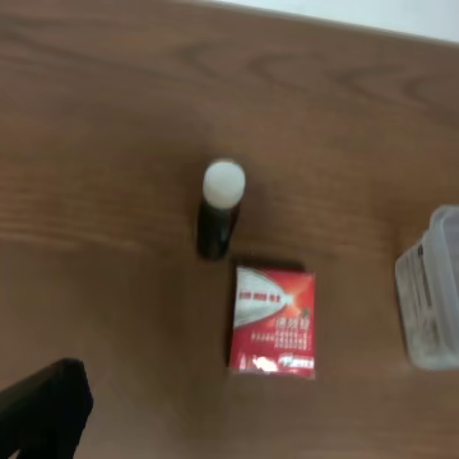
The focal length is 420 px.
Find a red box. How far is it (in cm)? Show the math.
Position in the image: (274, 310)
Endpoints: (271, 373), (279, 270)
Size in the image = √((279 − 271)² + (373 − 270)²) = 103 px
Actual size ≈ 8.6 cm
Depth = focal length × actual size / size in the image = 420 × 8.6 / 103 = 35.1 cm
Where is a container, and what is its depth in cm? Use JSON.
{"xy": [453, 313], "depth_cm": 31.0}
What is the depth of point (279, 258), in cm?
40.5
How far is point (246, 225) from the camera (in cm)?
41.2
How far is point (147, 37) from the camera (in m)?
0.486
